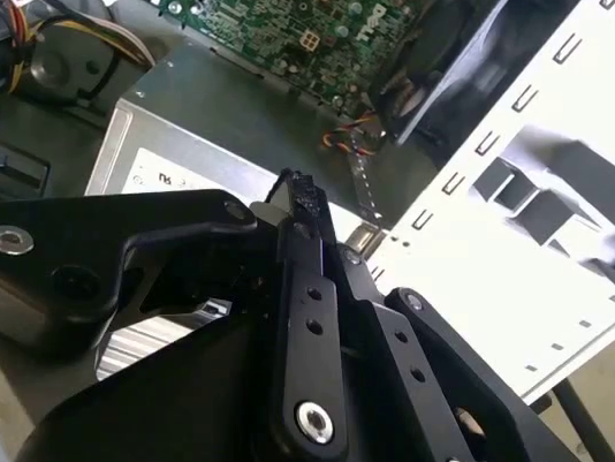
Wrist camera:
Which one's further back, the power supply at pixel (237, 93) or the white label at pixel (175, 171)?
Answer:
The power supply lies farther out.
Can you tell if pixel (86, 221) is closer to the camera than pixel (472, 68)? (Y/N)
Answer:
Y.
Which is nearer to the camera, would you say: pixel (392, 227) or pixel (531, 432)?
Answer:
Pixel (531, 432) is closer.
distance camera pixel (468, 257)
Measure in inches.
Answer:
It's roughly 17.5 inches from the lens.
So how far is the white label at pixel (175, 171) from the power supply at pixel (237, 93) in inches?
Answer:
Roughly 3.6 inches.
